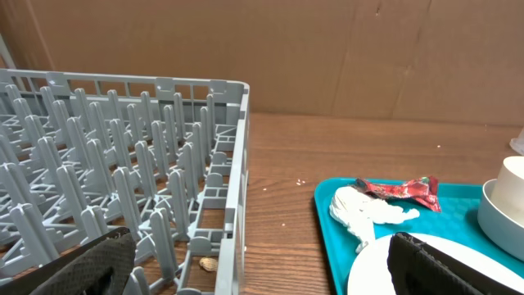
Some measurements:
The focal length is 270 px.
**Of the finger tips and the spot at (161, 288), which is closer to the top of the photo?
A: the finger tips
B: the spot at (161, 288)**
A: the finger tips

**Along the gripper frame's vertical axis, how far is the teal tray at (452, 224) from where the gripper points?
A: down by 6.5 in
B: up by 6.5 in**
A: down by 6.5 in

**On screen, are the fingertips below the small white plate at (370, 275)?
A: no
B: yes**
A: no

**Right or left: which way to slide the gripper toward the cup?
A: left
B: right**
B: right

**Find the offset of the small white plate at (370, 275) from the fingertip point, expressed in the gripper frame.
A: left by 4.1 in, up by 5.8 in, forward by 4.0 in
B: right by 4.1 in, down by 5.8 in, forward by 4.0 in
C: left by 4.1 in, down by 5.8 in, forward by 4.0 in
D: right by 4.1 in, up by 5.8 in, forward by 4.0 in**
B: right by 4.1 in, down by 5.8 in, forward by 4.0 in

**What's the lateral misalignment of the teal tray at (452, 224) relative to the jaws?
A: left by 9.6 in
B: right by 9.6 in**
B: right by 9.6 in

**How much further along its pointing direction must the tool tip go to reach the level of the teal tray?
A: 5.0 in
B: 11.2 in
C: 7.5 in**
C: 7.5 in

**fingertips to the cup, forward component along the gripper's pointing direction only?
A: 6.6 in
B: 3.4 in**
A: 6.6 in

